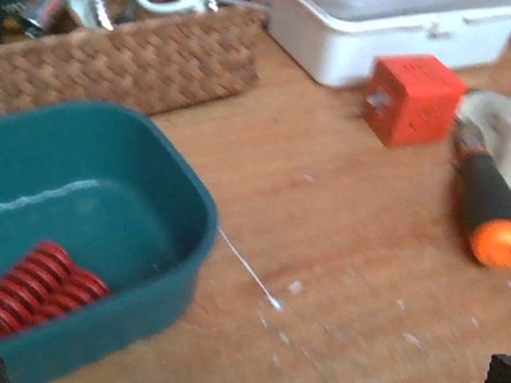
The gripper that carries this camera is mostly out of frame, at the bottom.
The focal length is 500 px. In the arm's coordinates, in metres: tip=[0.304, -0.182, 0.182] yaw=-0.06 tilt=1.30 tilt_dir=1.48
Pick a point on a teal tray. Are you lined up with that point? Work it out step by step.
Teal tray: pixel (134, 307)
Where the gripper would land if lowered straight down: below the picture
Offset right in the picture ~ -0.041 m
Offset up in the picture ~ 0.095 m
Picture right, in the arm's axes = (cos(yaw), sin(yaw)) = (cos(-0.06), sin(-0.06)) = (0.998, -0.060)
Picture up, in the arm's axes = (-sin(yaw), cos(yaw)) = (0.060, 0.998)
Move = offset right * picture right + offset up * picture up = -0.041 * (0.998, -0.060) + 0.095 * (0.060, 0.998) = (-0.035, 0.097) m
Goal = tip + move = (0.304, -0.182) + (-0.035, 0.097) = (0.269, -0.085) m
Length of the move = sqrt((-0.035)**2 + 0.097**2) = 0.103 m
Lined up (within 0.02 m)? 0.103 >= 0.02, so no
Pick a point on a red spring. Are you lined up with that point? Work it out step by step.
Red spring: pixel (33, 288)
Where the gripper would land if lowered straight down: below the picture
Offset right in the picture ~ -0.099 m
Offset up in the picture ~ 0.118 m
Picture right, in the arm's axes = (cos(yaw), sin(yaw)) = (cos(-0.06), sin(-0.06)) = (0.998, -0.060)
Picture up, in the arm's axes = (-sin(yaw), cos(yaw)) = (0.060, 0.998)
Move = offset right * picture right + offset up * picture up = -0.099 * (0.998, -0.060) + 0.118 * (0.060, 0.998) = (-0.092, 0.124) m
Goal = tip + move = (0.304, -0.182) + (-0.092, 0.124) = (0.212, -0.058) m
Length of the move = sqrt((-0.092)**2 + 0.124**2) = 0.154 m
Lined up (within 0.02 m)? 0.154 >= 0.02, so no
